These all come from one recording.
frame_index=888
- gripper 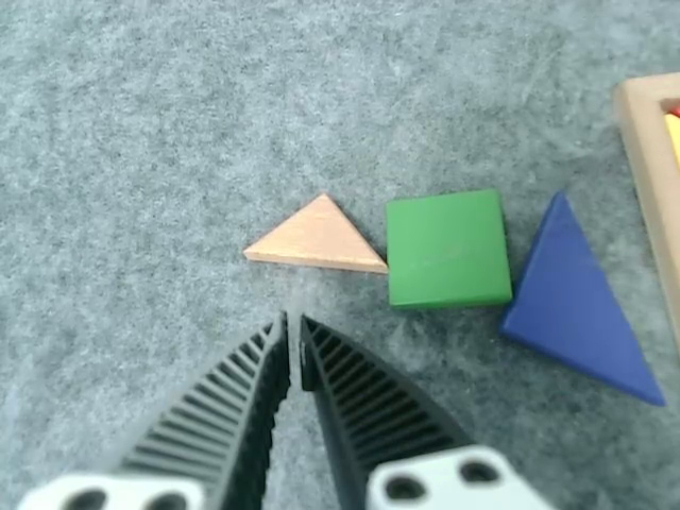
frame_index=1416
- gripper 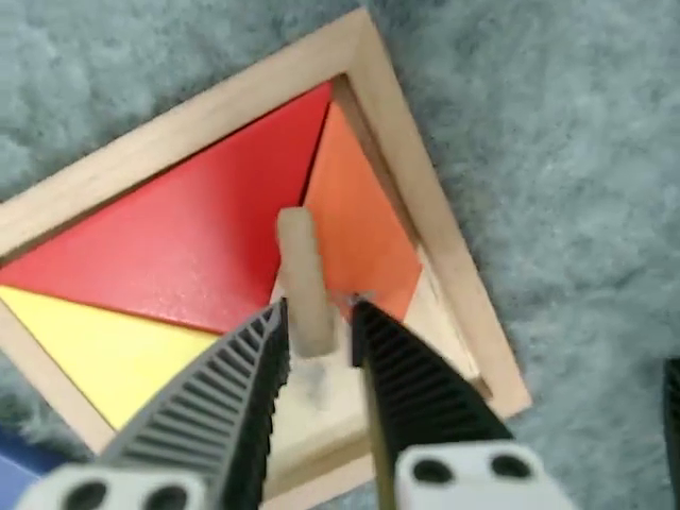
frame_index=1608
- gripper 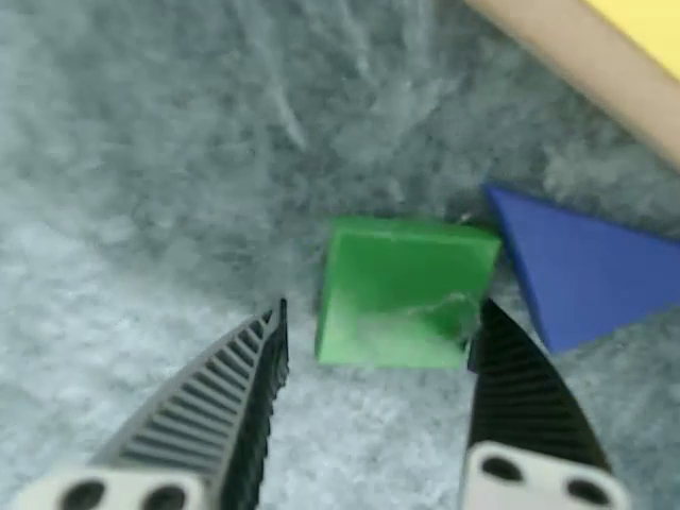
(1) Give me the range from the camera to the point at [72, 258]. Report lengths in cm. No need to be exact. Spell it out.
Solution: eleven centimetres
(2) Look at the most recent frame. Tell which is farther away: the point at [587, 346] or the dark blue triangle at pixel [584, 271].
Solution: the point at [587, 346]
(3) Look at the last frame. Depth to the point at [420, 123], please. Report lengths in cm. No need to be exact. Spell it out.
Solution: ten centimetres
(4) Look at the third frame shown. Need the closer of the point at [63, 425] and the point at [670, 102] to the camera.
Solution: the point at [670, 102]
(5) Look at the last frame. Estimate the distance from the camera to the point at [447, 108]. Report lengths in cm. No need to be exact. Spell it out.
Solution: ten centimetres
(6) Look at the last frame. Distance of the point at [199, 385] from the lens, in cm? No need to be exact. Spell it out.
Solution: nine centimetres
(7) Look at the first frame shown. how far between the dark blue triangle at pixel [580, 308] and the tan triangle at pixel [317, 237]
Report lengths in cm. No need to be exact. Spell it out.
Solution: nine centimetres
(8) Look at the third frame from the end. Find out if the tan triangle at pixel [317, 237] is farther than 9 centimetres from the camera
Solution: yes
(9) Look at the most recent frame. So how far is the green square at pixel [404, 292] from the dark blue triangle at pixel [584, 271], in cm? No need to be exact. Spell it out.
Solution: four centimetres
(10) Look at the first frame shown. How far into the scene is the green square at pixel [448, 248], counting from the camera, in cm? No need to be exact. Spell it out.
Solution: fifteen centimetres
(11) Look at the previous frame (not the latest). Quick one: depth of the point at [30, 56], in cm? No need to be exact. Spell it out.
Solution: ten centimetres
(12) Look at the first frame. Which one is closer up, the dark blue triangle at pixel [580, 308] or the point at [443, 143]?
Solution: the dark blue triangle at pixel [580, 308]
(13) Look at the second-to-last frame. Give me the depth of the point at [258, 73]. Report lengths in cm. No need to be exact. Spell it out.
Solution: ten centimetres
